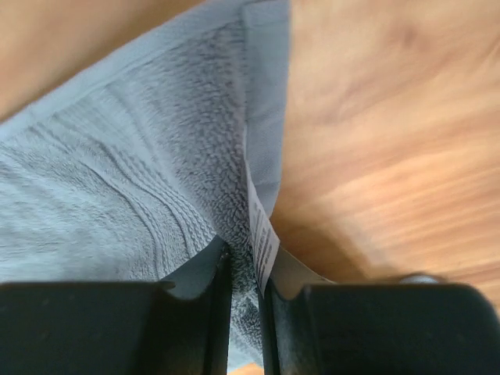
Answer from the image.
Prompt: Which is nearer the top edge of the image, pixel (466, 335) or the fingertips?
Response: the fingertips

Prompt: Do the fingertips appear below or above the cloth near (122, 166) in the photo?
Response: below

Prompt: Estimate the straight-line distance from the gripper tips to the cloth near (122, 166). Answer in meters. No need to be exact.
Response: 0.07m

